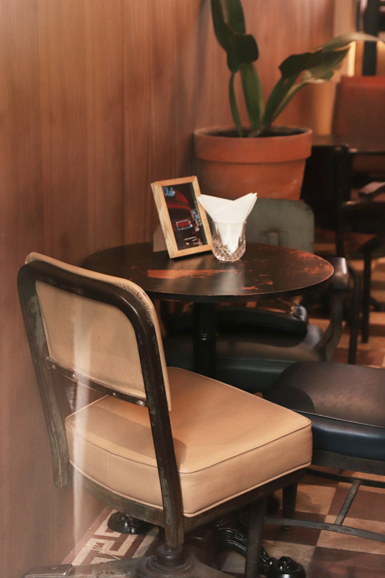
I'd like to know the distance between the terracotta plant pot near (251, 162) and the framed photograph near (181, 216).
0.71 metres
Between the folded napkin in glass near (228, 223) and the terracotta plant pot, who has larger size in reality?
the terracotta plant pot
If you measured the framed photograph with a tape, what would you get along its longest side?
0.19 metres
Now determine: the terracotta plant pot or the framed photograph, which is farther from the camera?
the terracotta plant pot
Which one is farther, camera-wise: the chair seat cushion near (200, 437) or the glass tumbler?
the glass tumbler
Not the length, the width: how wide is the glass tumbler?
0.08 metres
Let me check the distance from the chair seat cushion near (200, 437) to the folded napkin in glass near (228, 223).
0.61 metres
